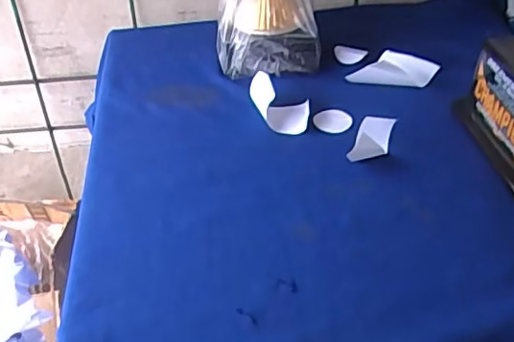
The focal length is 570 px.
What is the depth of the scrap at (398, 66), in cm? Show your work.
Endpoints: (349, 74), (431, 80)
Actual size ≈ 12.1 cm
Apparent size = sqrt((431 - 349)^2 + (80 - 74)^2) = 82 px
Depth = focal length * actual size / apparent size = 570 * 12.1 / 82 = 84.1 cm
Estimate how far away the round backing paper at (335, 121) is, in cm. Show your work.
Endpoints: (312, 121), (353, 121)
Actual size ≈ 5.6 cm
Apparent size = 353 - 312 = 41 px
Depth = focal length * actual size / apparent size = 570 * 5.6 / 41 = 77.9 cm
